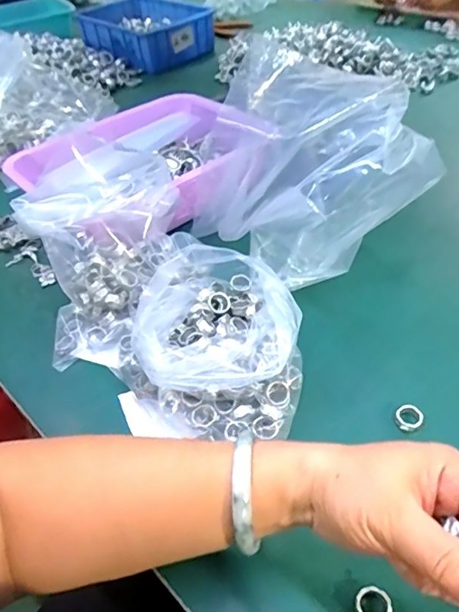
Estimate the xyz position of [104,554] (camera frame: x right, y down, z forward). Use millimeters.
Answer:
(-72, 143, 285)

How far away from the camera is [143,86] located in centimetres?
103.1

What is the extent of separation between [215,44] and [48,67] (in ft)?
1.343

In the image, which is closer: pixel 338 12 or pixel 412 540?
pixel 412 540

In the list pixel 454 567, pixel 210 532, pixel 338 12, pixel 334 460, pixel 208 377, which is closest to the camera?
pixel 454 567

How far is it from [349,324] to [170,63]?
2.741 ft

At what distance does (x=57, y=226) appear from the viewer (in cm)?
43.3

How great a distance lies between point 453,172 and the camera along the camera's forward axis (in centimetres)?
66.0

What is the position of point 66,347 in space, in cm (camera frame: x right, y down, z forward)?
(-15.5, 3.9, 46.9)

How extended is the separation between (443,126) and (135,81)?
0.622 meters

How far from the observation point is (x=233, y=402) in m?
0.397

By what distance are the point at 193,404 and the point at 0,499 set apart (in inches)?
6.55

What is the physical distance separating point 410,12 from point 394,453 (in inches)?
49.42

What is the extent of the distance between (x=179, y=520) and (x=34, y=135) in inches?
25.98

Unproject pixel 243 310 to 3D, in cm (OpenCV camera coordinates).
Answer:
(1.2, 0.4, 44.4)

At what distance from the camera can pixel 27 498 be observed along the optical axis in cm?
27.2

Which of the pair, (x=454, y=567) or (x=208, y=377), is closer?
(x=454, y=567)

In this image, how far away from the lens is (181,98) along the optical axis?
2.403 ft

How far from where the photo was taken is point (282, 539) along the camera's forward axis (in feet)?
1.099

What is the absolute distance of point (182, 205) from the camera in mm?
599

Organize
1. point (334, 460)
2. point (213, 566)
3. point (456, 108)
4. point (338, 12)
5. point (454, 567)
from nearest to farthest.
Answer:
1. point (454, 567)
2. point (334, 460)
3. point (213, 566)
4. point (456, 108)
5. point (338, 12)

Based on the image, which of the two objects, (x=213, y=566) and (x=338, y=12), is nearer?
(x=213, y=566)

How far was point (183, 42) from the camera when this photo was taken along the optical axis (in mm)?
1040
